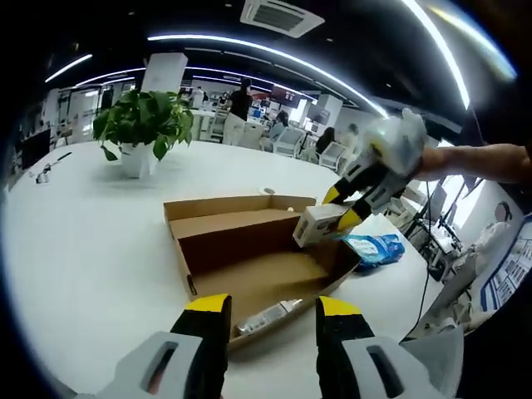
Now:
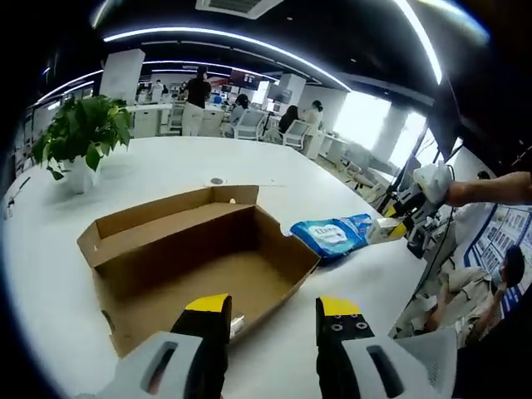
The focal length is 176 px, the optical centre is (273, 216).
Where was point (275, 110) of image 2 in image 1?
[313, 131]
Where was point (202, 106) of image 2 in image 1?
[244, 118]
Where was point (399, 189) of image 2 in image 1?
[425, 217]
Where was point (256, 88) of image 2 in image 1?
[296, 106]
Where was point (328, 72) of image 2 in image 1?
[365, 96]
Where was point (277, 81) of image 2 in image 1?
[315, 101]
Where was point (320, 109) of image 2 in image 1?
[356, 132]
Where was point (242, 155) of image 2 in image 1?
[287, 170]
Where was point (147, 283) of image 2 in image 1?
[212, 264]
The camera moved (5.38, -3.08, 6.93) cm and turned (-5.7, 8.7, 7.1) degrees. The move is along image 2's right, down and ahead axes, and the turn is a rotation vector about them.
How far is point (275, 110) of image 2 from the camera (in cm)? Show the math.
Match in image 1: (313, 131)
Lens distortion: too large to triangulate
Estimated depth: about 315.6 cm
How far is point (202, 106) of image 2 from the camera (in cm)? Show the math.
Match in image 1: (244, 118)
Lens distortion: too large to triangulate
Estimated depth: about 206.1 cm
